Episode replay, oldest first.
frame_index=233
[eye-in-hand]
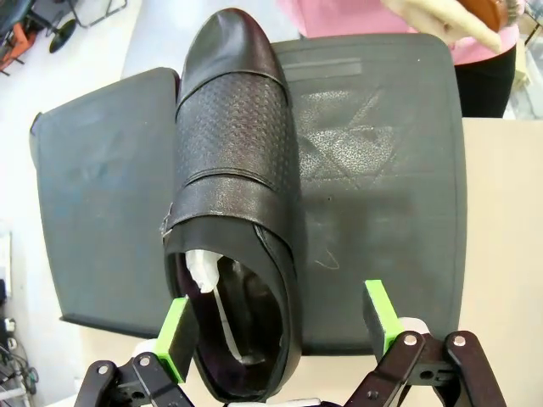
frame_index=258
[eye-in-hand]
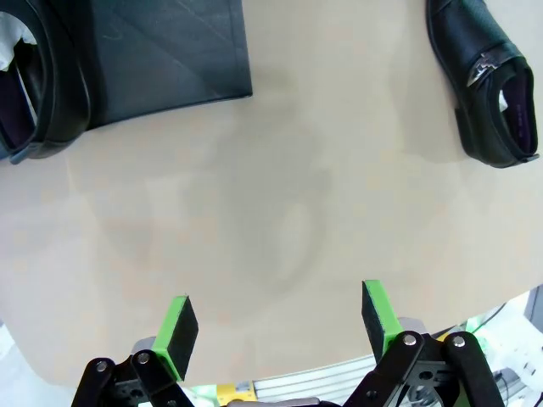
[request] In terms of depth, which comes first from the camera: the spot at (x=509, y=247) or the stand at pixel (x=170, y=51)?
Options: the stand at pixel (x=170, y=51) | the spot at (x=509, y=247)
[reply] the stand at pixel (x=170, y=51)
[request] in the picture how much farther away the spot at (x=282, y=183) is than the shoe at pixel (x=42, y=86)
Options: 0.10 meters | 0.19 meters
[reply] 0.19 meters
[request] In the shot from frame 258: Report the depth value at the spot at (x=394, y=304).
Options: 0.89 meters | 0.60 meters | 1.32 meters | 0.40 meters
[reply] 0.40 meters
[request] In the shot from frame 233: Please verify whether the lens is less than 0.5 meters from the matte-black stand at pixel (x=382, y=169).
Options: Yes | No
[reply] Yes
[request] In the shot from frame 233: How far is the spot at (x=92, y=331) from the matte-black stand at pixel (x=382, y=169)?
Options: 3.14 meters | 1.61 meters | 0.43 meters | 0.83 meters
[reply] 0.43 meters
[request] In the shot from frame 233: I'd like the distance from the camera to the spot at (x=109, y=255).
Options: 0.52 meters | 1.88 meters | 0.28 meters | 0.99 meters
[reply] 0.28 meters
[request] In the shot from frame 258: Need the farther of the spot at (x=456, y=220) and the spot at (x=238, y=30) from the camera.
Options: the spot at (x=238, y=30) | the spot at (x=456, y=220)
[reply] the spot at (x=456, y=220)
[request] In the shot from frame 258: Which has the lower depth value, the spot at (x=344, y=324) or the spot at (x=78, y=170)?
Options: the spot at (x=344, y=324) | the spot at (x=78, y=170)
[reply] the spot at (x=78, y=170)
